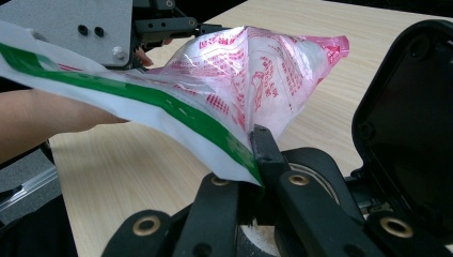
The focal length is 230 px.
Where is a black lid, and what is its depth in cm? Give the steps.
Location: (403, 117)
Opposite edges: (402, 33), (402, 209)
Apparent size = 209 - 33 = 176 px
Real size ≈ 8.0 cm
Distance = focal length · real size / apparent size = 230 · 8.0 / 176 = 10.5 cm
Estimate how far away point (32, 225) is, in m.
0.324
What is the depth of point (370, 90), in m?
0.123
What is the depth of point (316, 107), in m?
0.293
